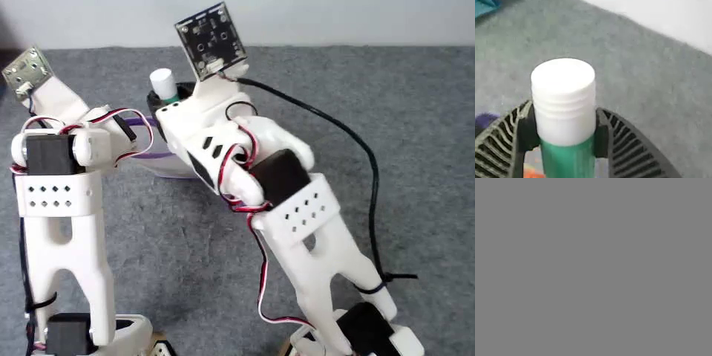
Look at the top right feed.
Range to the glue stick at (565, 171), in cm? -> 12.7cm or so.
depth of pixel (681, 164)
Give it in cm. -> Its depth is about 38.9cm.
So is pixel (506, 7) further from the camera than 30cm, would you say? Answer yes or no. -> yes
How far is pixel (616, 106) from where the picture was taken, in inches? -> About 17.5in from the camera.
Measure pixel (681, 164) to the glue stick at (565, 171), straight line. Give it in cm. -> Best guess: 29.0cm.
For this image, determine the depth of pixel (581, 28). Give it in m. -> 0.548m.
